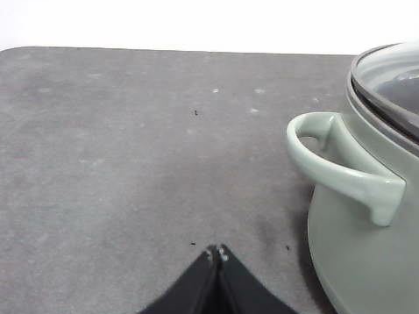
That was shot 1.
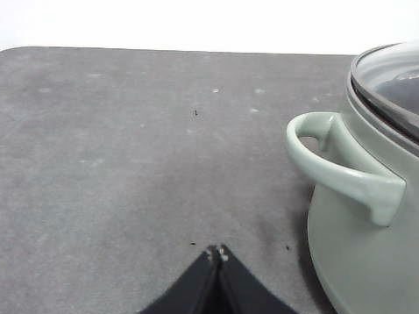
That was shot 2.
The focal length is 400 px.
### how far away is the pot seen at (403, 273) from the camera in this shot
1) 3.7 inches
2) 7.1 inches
2

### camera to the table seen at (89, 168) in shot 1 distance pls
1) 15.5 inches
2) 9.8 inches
1

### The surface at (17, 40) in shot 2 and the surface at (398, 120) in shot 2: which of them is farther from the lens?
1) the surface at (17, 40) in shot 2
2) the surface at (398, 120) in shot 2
1

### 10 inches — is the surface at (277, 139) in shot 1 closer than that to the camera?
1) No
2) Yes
1

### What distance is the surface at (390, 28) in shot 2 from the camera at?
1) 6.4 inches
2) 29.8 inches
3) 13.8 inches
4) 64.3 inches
2

